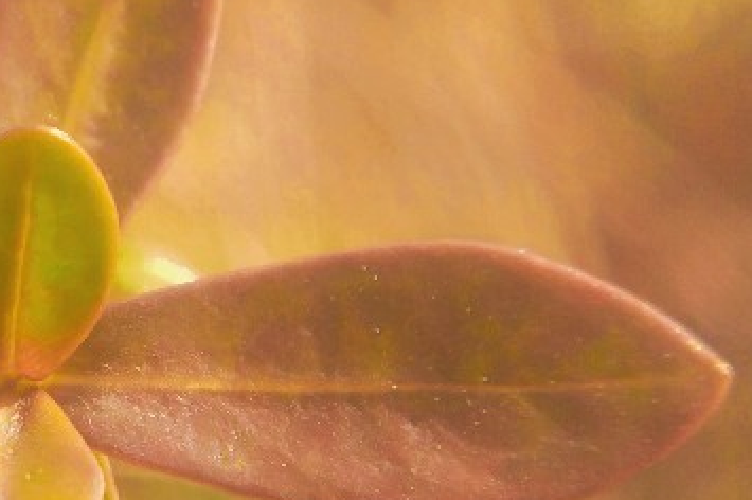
**Question:** Give the depth of the leaf at (x=397, y=384) relative to the camera. Use a full sentence.
**Answer:** The leaf at (x=397, y=384) has a depth from the camera of 8 centimeters.

